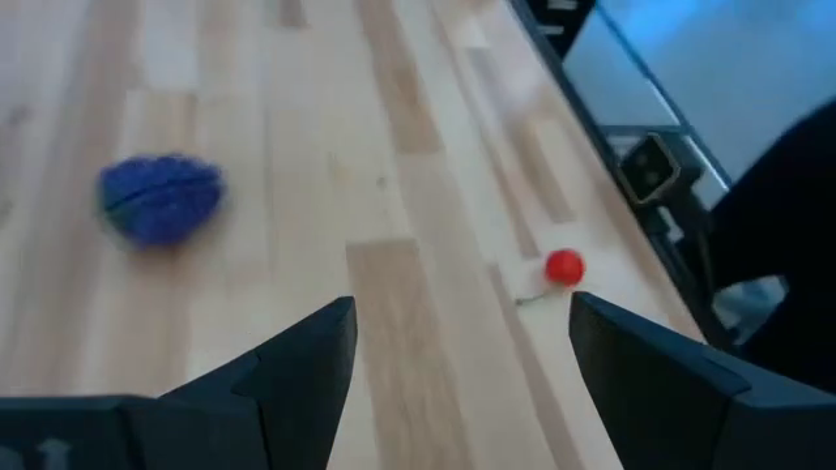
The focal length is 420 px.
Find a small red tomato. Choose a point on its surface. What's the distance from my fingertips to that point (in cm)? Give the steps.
Where the fingertips would meet: at (461, 313), depth ~ 11.0 cm
Small red tomato: at (564, 263), depth ~ 27.4 cm
Ahead = object depth - fingertip depth = 27.4 - 11.0 = 16.4 cm
Right of the fingertips ~ 8.2 cm
Down from the fingertips ~ -0.4 cm
Total distance = sqrt(ahead**2 + right**2 + down**2) = sqrt(16.4**2 + 8.2**2 + (-0.4)**2) = 18.3 cm
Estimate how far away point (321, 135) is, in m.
0.316
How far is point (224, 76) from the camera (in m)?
0.327
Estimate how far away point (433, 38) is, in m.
0.417
